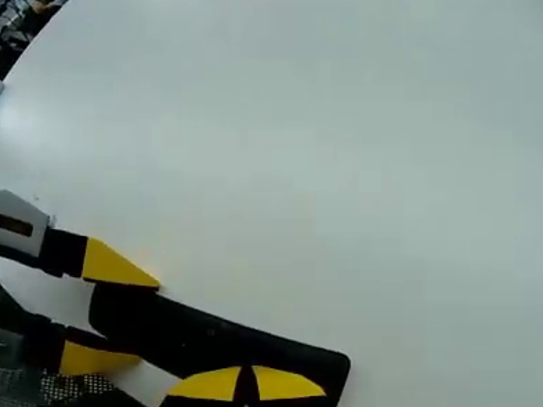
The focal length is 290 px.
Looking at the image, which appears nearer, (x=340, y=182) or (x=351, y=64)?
(x=340, y=182)

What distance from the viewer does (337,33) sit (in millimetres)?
201

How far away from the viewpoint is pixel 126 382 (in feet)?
0.443

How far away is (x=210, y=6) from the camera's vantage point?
25.8 cm

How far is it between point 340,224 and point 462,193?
2.92 inches

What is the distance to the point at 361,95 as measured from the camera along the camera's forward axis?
17.4 cm

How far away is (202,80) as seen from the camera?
0.690 feet

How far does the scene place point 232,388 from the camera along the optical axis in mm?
79

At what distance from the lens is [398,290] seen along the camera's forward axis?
129 millimetres

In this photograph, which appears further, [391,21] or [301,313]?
[391,21]

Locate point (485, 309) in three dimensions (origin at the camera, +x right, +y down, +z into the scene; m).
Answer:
(0.113, 0.050, 0.114)

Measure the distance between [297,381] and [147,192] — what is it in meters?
0.150

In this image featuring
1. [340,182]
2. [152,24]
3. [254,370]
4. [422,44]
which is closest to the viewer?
[254,370]

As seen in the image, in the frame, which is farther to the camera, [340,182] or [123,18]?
[123,18]

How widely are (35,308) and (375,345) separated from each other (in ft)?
0.817

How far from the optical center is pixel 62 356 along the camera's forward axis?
0.105 meters

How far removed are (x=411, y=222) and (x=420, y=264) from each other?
2.2 cm

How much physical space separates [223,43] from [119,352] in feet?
0.803

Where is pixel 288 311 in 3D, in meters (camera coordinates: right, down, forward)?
(0.009, 0.053, 0.137)

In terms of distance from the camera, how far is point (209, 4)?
0.260 m

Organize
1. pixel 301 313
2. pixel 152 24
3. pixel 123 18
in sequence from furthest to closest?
pixel 123 18, pixel 152 24, pixel 301 313

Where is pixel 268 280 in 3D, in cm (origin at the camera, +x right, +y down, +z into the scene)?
(-0.1, 3.9, 14.5)
